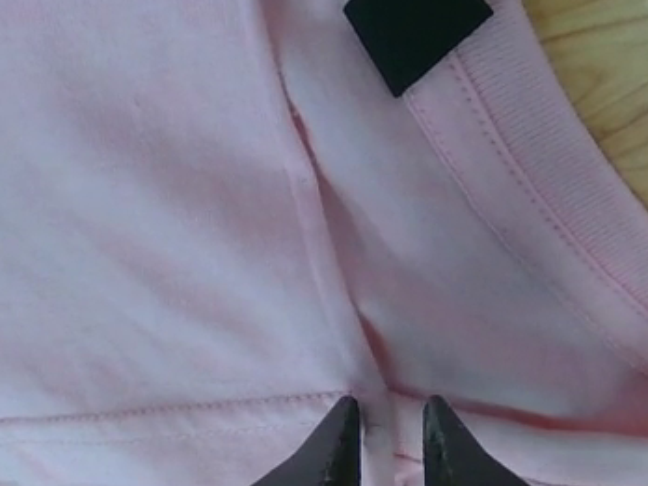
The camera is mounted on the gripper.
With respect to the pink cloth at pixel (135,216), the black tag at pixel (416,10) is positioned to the right in the frame.
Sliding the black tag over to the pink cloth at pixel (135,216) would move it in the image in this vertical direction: down.
